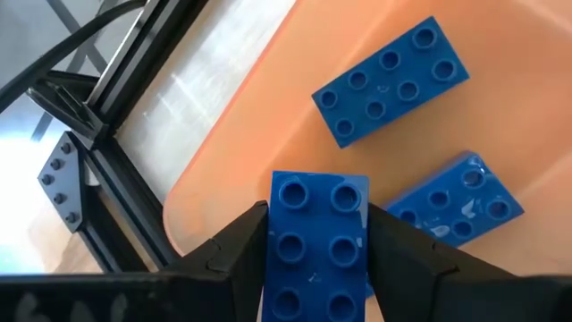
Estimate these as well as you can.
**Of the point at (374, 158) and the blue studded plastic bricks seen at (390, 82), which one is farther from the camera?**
The point at (374, 158) is further away.

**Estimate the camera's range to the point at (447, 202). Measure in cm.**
About 11.3 centimetres from the camera.

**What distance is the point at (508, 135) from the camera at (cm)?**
Estimated at 13.9 centimetres.

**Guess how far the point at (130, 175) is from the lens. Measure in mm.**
Its depth is about 230 millimetres.

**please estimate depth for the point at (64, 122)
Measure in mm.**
210 millimetres from the camera.

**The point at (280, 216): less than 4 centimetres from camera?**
no

